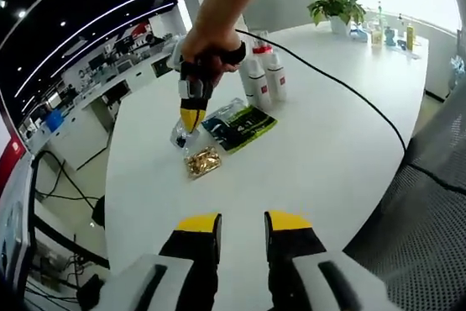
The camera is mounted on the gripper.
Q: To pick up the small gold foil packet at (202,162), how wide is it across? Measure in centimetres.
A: 6.2 centimetres
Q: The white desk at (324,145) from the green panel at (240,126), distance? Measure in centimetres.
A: 17.1 centimetres
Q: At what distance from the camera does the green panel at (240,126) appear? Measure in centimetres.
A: 36.3 centimetres
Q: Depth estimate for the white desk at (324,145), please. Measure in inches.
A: 10.6 inches
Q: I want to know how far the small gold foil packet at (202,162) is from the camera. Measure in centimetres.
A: 31.2 centimetres
